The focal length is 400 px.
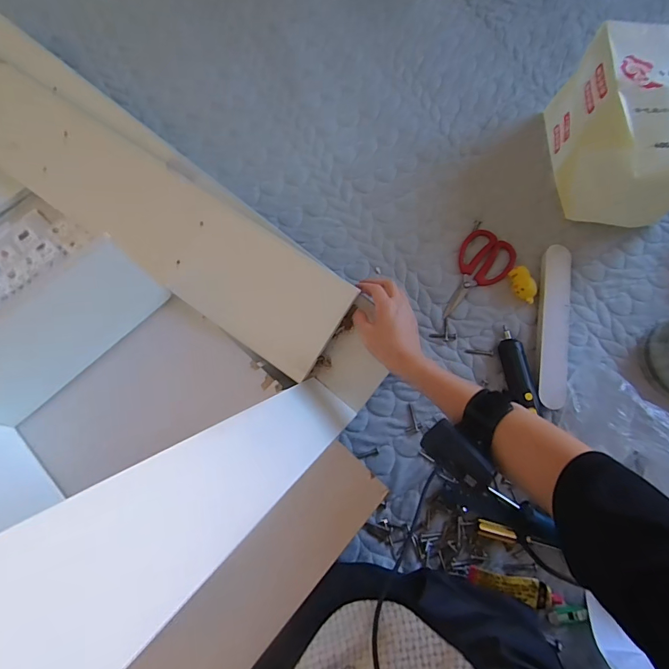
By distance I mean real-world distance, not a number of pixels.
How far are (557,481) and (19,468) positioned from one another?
21.44 inches

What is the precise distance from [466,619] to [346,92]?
2.583ft

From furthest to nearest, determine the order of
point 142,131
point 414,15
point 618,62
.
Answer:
point 414,15, point 142,131, point 618,62

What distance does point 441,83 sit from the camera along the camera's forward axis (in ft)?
2.295

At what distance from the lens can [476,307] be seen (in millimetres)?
594

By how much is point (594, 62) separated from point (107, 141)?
0.737 metres

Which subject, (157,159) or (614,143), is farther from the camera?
(157,159)

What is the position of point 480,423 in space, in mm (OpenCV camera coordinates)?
(142, 84, 382)

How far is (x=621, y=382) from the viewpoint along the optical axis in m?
0.505

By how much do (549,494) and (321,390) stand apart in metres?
0.301

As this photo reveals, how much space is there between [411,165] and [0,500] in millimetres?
675

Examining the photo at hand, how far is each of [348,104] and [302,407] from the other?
55.3 cm

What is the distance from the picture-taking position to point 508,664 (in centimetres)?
37.6

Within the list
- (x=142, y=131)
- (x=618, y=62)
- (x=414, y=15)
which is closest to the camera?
(x=618, y=62)

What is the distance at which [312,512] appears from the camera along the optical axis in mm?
478

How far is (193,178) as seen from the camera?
601mm

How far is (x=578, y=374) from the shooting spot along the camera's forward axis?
21.55 inches

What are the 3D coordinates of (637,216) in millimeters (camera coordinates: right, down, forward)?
(463, -181, 553)

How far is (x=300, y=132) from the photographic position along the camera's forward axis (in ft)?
2.253

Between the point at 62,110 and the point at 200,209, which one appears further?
the point at 62,110

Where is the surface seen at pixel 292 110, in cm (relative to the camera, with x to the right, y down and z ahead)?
(-7.3, -40.7, 70.1)

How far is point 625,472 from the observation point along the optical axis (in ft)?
0.991
